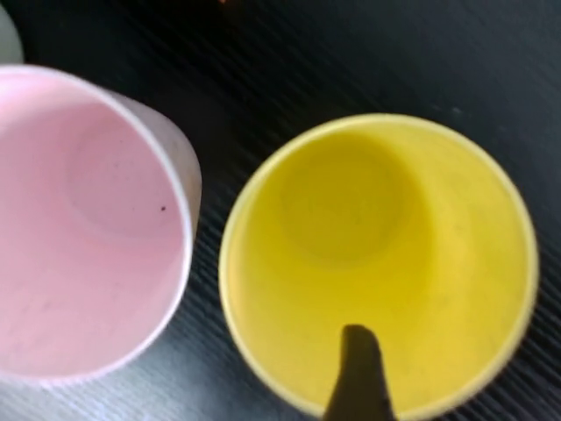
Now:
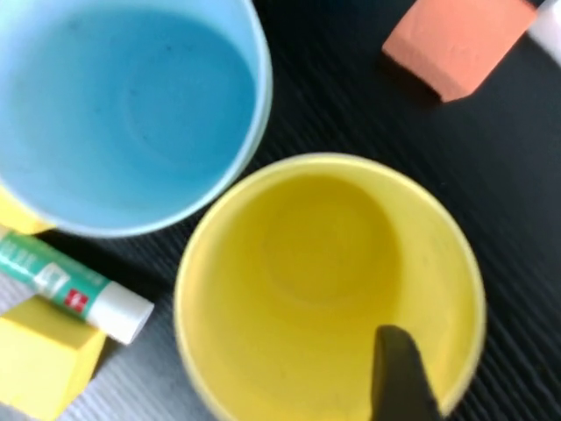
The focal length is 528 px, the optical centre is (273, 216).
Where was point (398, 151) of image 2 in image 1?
[193, 73]
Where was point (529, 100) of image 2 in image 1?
out of view
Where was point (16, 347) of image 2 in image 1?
out of view
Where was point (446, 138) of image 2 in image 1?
[240, 48]
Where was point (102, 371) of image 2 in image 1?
out of view
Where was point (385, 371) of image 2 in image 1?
on the gripper
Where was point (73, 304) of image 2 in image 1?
out of view
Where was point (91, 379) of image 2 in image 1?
out of view
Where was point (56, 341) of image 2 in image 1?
out of view
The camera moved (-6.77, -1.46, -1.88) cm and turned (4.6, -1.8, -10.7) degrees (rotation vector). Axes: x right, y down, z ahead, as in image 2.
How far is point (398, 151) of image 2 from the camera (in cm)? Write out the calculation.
Same point in image 1: (193, 73)
Lens distortion: small
With the camera's turn undone = (193, 73) rotated by (-4.6, 1.8, 10.7) degrees = (235, 107)
Parallax in x = 235 - 398 = -163 px
Pixels from centre = 235 - 273 = -38 px
Depth = (focal length * move right - pixels from centre * move ahead) / parallax = (528 * (-6.77) - (-38) * (-1.88)) / (-163) = (-3574.56 - 71.44) / (-163) = -3646 / (-163) = 22.4 cm
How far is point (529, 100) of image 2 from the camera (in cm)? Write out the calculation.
Same point in image 1: out of view, so can't triangulate
Estimated depth: about 21.7 cm
